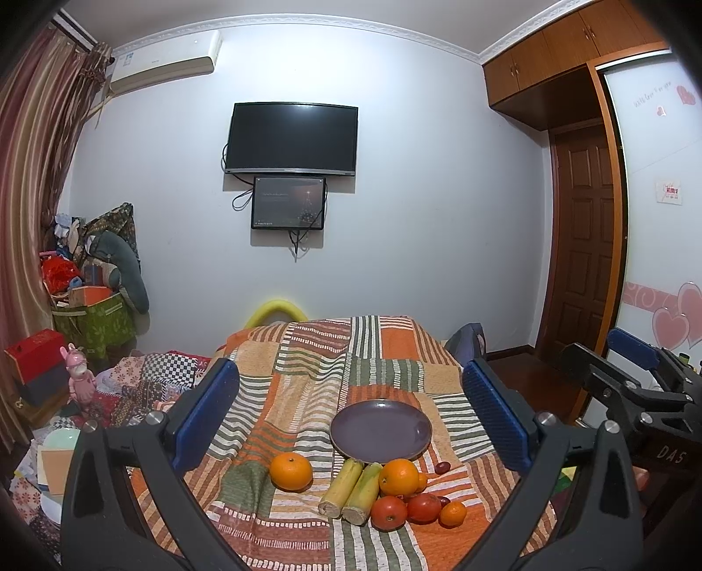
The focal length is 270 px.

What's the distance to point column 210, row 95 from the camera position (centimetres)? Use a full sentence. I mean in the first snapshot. Along the camera's viewing axis, point column 210, row 95 is 118.4 centimetres out.
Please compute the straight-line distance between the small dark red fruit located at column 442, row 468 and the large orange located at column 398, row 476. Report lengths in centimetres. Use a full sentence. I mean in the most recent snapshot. The distance separating the small dark red fruit located at column 442, row 468 and the large orange located at column 398, row 476 is roughly 10.6 centimetres.
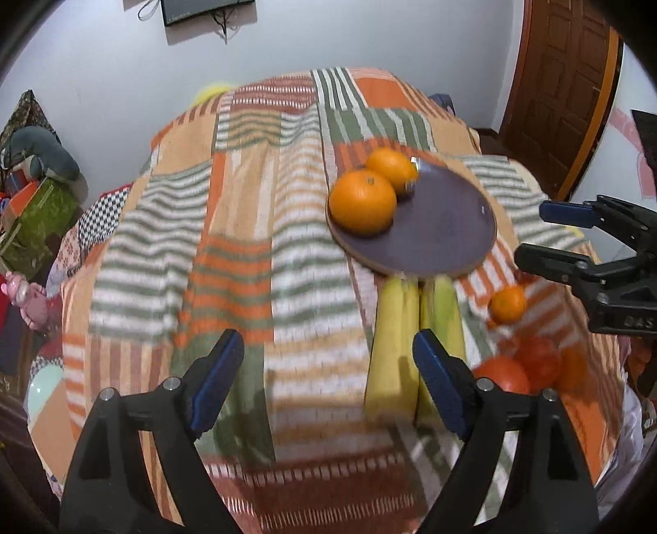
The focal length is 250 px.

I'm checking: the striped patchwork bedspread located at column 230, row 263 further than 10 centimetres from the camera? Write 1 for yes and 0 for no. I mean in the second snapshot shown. 1
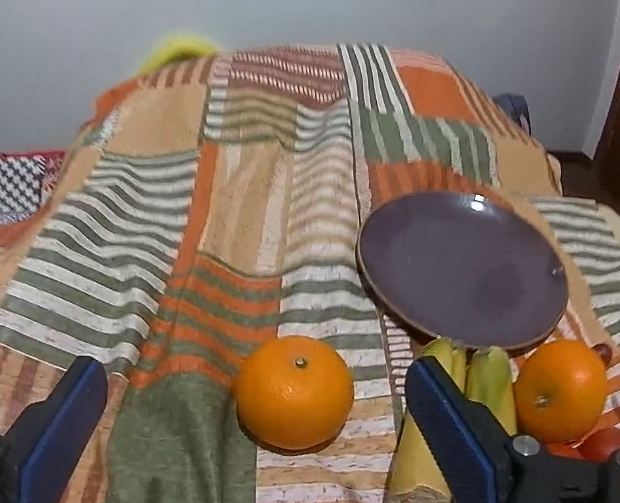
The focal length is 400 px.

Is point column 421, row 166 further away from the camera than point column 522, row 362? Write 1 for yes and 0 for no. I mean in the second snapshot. 1
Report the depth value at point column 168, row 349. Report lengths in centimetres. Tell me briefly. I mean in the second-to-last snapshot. Point column 168, row 349 sits 17.8 centimetres from the camera.
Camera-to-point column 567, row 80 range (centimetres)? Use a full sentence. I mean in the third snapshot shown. Looking through the camera, point column 567, row 80 is about 157.5 centimetres away.
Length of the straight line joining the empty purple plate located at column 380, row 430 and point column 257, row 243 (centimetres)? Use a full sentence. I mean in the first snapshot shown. A straight line from the empty purple plate located at column 380, row 430 to point column 257, row 243 would be 123.3 centimetres long.
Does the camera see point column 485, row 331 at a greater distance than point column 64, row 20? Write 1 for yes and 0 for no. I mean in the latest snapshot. 0
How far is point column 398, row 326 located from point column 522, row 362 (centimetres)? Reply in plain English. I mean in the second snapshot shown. Straight-line distance, point column 398, row 326 to point column 522, row 362: 10.4 centimetres.
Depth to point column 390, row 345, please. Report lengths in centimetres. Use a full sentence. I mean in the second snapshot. Seen from the camera, point column 390, row 345 lies at a depth of 16.0 centimetres.
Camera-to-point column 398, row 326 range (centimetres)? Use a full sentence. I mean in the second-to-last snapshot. The estimated depth of point column 398, row 326 from the camera is 16.7 centimetres.
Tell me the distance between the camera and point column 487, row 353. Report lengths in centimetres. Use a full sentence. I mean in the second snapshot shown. Looking through the camera, point column 487, row 353 is about 16.7 centimetres away.
